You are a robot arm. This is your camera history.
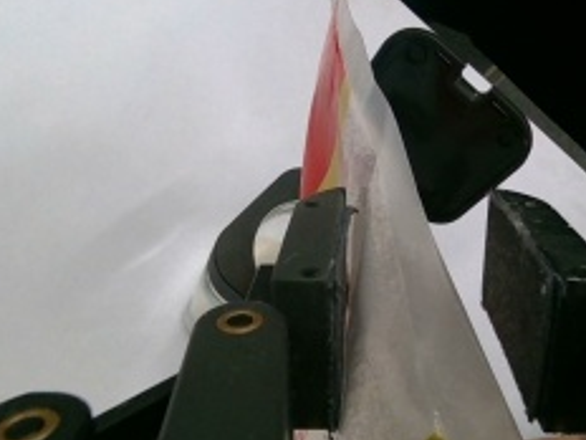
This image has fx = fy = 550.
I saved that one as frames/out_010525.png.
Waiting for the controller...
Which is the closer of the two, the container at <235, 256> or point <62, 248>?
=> the container at <235, 256>
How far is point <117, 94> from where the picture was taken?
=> 13.3 inches
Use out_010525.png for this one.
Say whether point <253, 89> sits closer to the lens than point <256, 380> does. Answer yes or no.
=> no
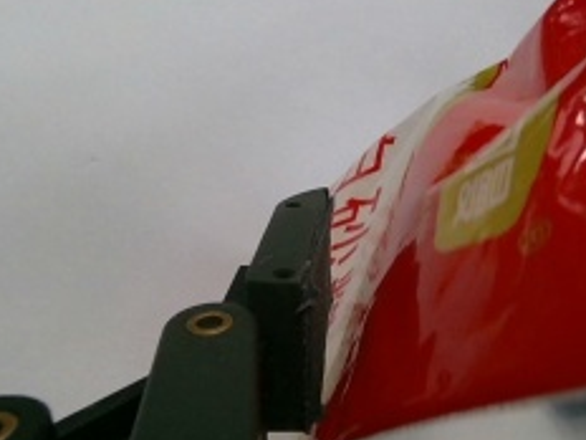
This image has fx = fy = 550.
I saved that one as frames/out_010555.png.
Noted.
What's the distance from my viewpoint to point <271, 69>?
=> 12.1 inches
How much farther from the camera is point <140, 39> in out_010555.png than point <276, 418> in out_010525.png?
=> 9.0 inches
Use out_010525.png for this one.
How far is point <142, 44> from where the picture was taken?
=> 14.1 inches
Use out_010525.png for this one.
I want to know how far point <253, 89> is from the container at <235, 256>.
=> 7.0 inches
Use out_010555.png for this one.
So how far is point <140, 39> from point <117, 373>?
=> 6.6 inches
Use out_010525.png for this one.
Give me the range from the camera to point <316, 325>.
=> 3.1 inches
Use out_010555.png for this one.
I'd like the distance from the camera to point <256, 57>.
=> 12.2 inches
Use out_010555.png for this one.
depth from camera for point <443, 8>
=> 15.6 inches
